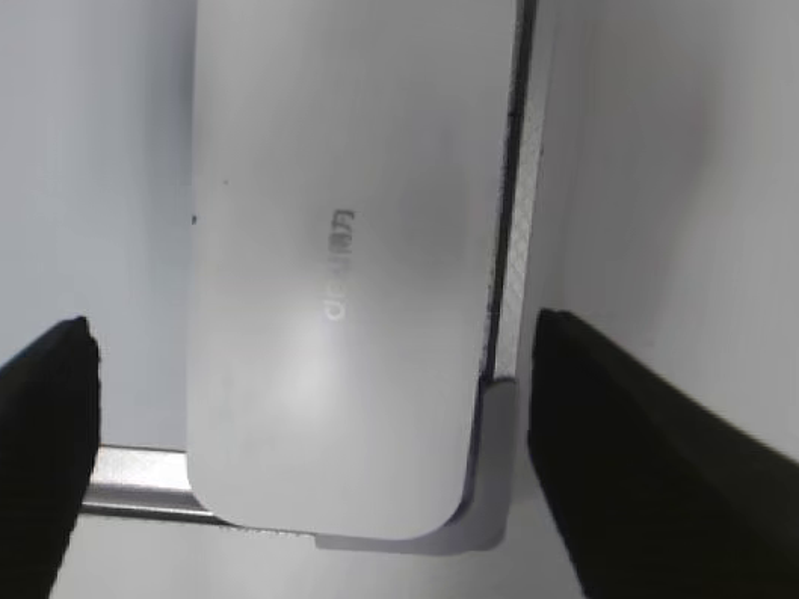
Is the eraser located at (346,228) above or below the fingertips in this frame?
Above.
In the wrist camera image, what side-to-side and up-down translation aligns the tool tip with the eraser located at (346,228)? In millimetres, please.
8 mm to the right; 8 mm up.
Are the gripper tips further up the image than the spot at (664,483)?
Yes.
